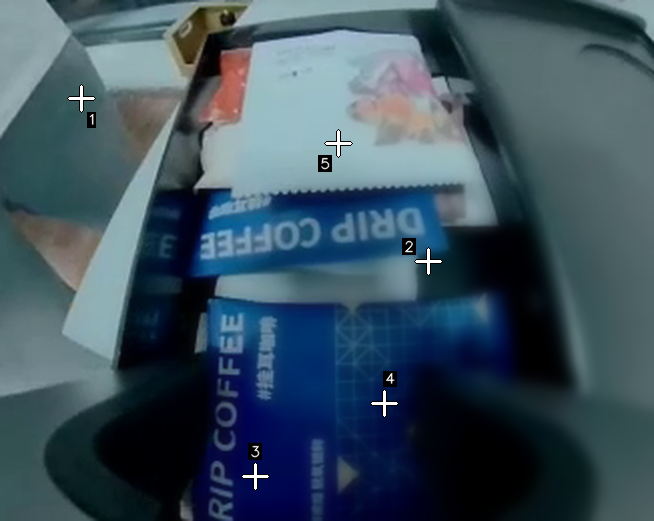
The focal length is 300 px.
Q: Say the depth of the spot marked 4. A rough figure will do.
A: 4 inches
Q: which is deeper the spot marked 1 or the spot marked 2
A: the spot marked 1
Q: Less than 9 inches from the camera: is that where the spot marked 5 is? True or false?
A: true
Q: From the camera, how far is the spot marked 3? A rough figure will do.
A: 4 inches
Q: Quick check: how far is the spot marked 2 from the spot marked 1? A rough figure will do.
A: 13 inches
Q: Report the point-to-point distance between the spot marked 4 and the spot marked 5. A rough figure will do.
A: 4 inches
